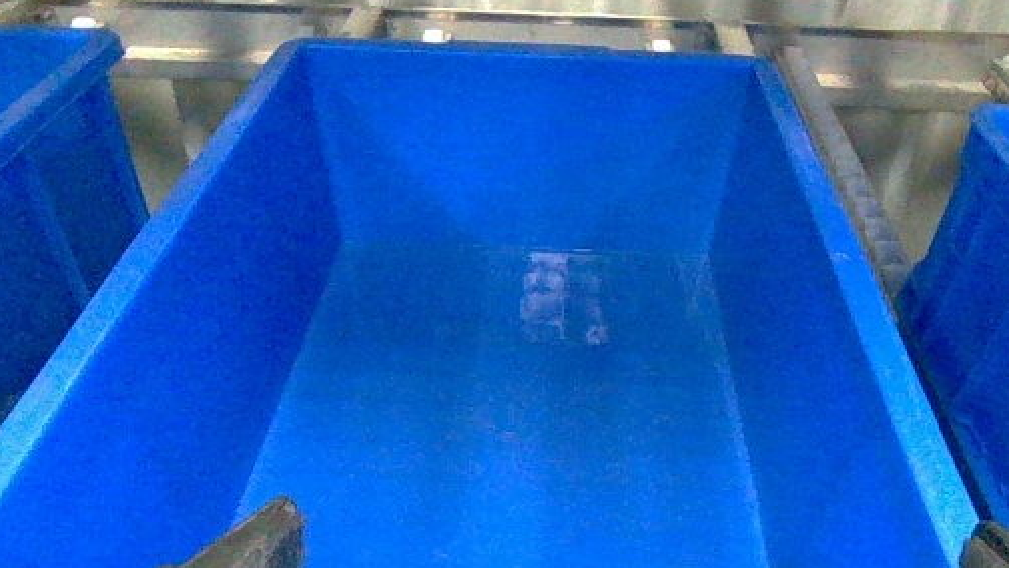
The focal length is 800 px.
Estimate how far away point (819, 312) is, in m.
0.414
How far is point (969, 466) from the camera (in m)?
0.496
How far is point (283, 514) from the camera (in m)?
0.101
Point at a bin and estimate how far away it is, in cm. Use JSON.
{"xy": [538, 314], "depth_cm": 64.0}
